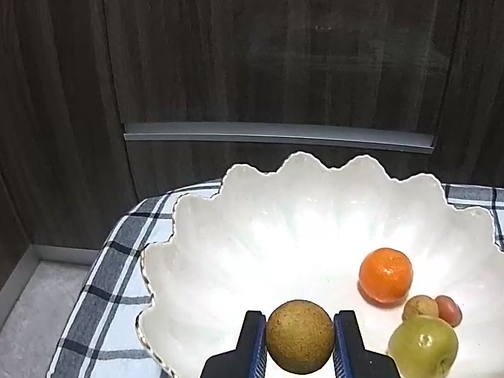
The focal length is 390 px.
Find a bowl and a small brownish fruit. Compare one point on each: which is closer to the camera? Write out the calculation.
Bowl: pixel (295, 231), depth ≈ 35.4 cm
Small brownish fruit: pixel (298, 331), depth ≈ 10.5 cm
Comparison: 10.5 < 35.4
Closer to the camera: small brownish fruit
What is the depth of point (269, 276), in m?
0.325
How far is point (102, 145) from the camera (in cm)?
69.2
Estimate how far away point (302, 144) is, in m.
0.682
